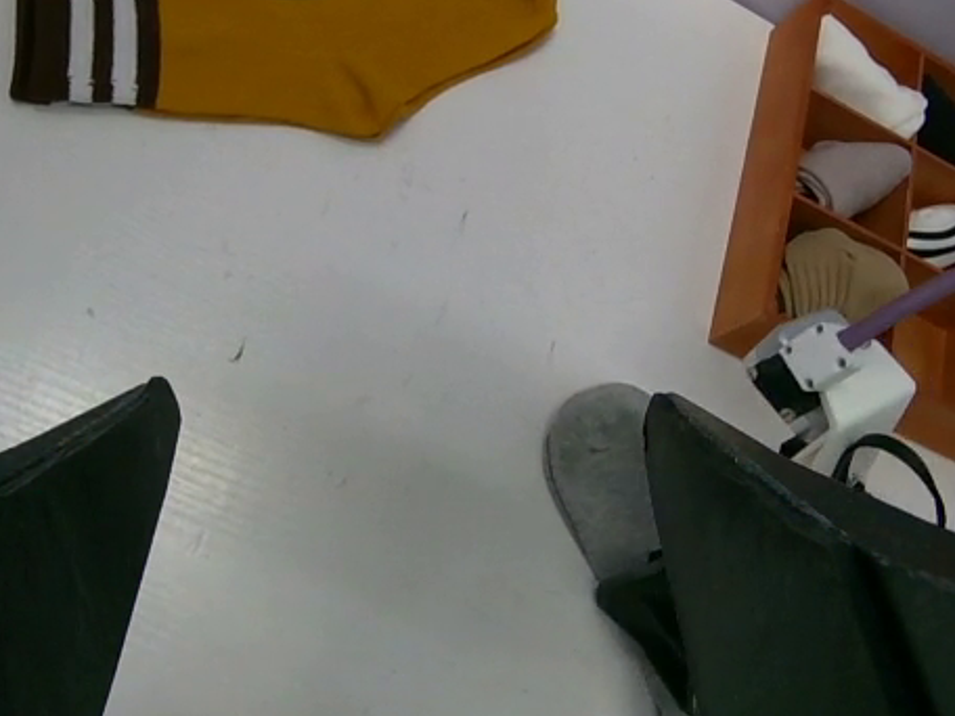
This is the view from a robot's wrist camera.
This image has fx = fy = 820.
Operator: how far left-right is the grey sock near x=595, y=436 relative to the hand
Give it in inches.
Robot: Right 3.4 in
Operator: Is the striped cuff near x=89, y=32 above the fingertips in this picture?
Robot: Yes
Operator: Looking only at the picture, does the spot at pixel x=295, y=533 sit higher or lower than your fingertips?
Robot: Lower
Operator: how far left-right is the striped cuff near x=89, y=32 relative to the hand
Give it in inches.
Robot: Left 6.9 in
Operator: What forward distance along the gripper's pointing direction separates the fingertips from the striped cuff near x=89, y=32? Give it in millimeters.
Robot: 285 mm
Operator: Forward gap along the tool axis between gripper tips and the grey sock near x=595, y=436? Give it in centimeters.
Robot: 14.7 cm
